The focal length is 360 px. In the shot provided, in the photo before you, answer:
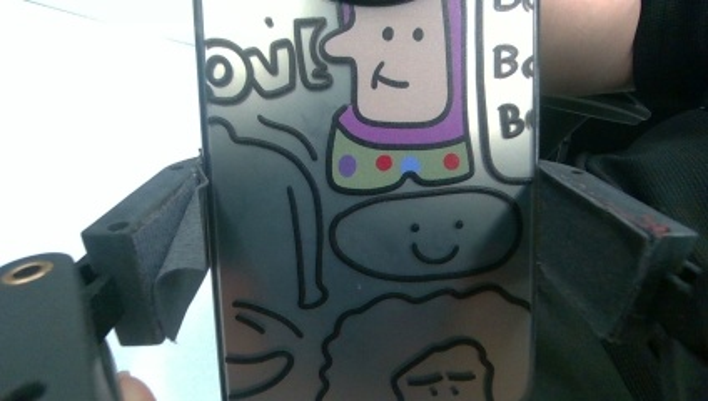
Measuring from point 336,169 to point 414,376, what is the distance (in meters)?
0.052

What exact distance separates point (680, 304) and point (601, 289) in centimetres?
1.2

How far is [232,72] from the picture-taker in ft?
0.239

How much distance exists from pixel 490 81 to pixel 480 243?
3.7cm

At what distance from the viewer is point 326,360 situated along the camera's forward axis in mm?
81

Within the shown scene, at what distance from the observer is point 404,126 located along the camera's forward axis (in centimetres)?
7.9

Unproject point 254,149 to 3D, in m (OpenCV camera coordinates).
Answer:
(-0.020, -0.010, 0.074)

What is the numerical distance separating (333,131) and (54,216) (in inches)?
6.43

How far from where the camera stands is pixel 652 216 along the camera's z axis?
67mm

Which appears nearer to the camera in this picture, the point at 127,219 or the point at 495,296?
the point at 127,219

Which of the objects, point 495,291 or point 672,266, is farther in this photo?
point 495,291

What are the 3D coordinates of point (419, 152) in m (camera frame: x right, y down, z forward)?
(0.014, -0.011, 0.080)

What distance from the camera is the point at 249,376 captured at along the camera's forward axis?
0.267 feet

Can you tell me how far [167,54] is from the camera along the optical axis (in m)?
0.279

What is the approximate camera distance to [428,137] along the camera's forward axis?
0.080 meters

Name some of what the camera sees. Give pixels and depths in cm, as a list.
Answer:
- phone case (368, 208): 7.9 cm

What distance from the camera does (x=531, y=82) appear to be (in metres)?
0.082

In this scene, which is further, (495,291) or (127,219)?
(495,291)
